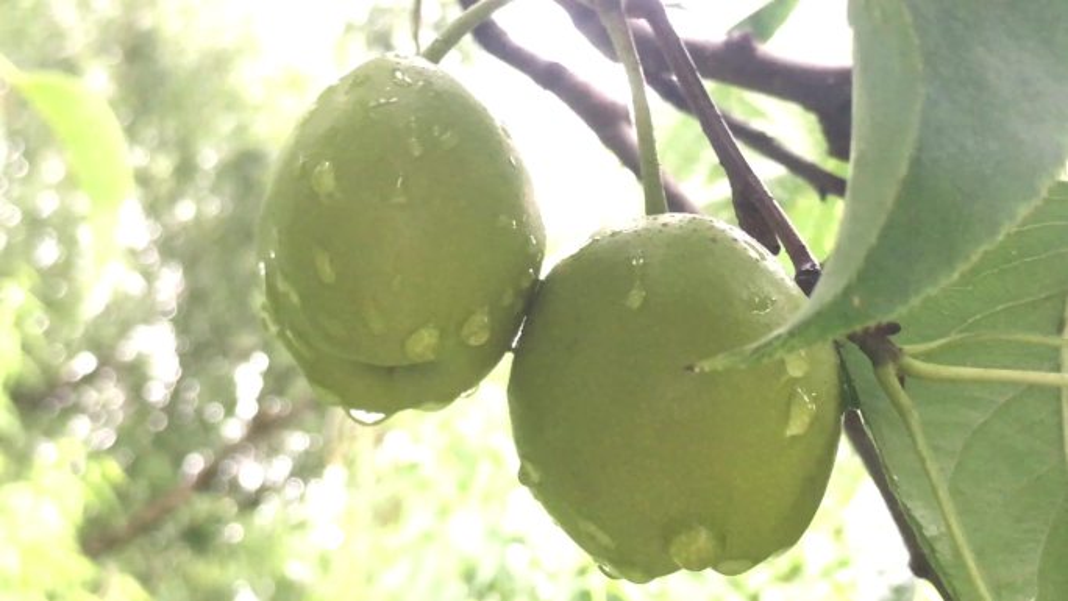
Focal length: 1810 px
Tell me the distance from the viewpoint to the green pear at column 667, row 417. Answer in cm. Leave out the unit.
29.7

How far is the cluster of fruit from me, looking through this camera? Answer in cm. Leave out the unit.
30.5

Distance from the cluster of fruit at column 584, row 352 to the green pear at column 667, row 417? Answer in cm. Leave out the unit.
1.9

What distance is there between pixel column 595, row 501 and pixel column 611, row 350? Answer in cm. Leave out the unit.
2.6

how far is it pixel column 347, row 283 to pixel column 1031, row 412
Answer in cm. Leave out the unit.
13.0

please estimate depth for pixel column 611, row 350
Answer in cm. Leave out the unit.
30.3

